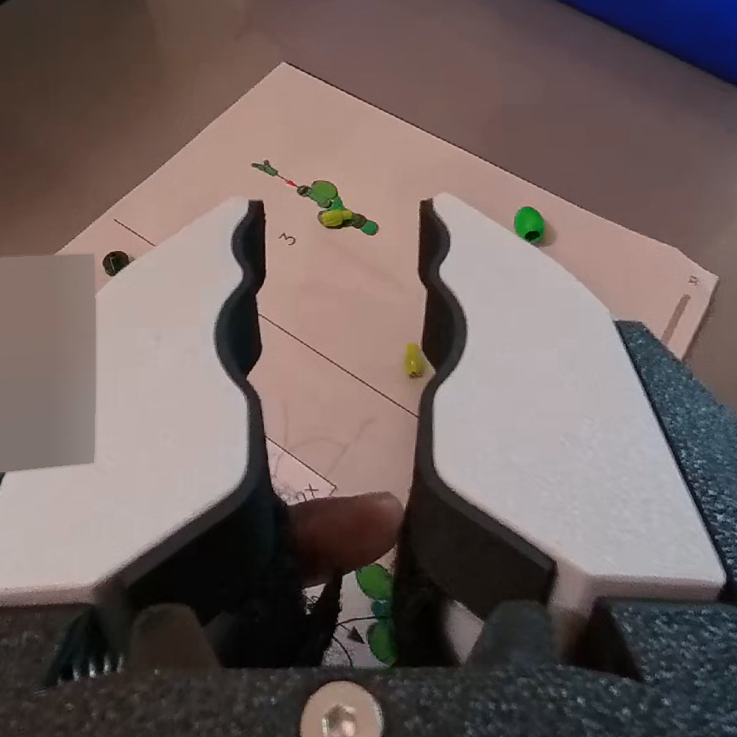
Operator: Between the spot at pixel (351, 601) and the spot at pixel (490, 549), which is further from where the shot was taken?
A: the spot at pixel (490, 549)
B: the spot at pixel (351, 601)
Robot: B
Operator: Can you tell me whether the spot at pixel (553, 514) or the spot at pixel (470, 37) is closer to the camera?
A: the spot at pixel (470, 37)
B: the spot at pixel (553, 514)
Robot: B
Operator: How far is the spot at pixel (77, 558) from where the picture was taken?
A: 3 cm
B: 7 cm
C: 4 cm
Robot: B
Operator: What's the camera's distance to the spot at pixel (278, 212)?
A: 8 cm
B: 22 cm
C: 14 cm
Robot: B
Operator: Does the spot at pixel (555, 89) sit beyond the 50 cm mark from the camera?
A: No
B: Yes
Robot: A
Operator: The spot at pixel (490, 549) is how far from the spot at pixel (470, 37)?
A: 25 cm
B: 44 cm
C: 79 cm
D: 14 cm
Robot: A
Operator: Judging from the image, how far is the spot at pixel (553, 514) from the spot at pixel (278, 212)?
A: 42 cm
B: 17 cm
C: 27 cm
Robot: B
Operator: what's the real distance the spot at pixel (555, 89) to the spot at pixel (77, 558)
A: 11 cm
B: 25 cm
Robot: B
